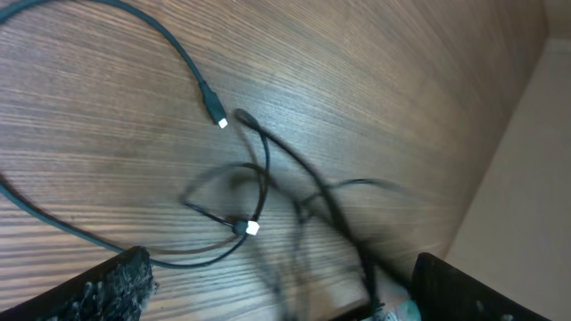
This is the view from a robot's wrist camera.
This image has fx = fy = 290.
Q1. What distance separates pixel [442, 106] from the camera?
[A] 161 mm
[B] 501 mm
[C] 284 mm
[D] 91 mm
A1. B

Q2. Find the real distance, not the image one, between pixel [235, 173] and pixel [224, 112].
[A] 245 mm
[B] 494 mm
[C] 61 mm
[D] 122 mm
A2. C

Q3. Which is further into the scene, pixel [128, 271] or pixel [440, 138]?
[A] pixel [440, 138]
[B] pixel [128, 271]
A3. A

